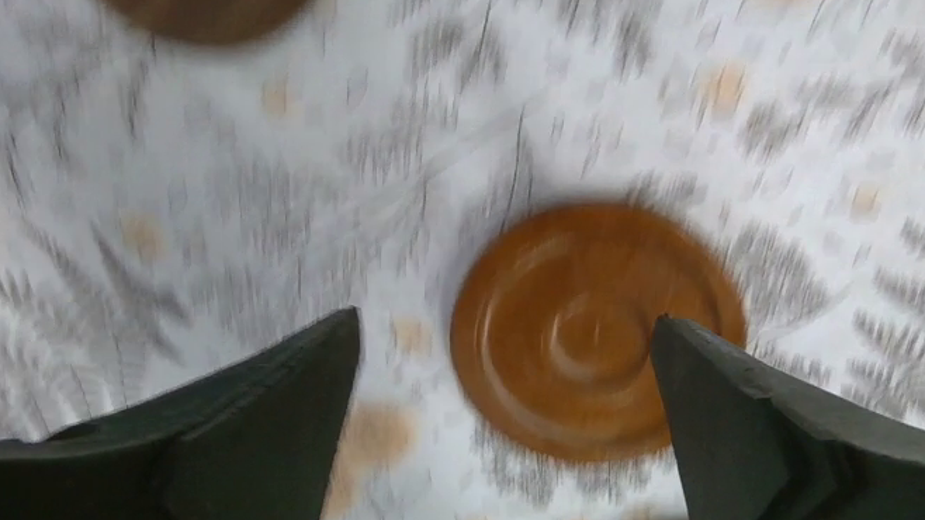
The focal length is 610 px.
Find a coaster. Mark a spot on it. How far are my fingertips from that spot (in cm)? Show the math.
Where the fingertips would meet: at (508, 334), depth: about 14.9 cm
Coaster: at (596, 329), depth: about 22.7 cm
Forward = object depth - fingertip depth = 22.7 - 14.9 = 7.8 cm
Right of the fingertips: about 3.2 cm
Down from the fingertips: about 0.8 cm
Total distance = sqrt(forward^2 + right^2 + down^2) = sqrt(7.8^2 + 3.2^2 + 0.8^2) = 8.5 cm
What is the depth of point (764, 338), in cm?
23.3
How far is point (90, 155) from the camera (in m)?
0.217
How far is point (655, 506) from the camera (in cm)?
26.1
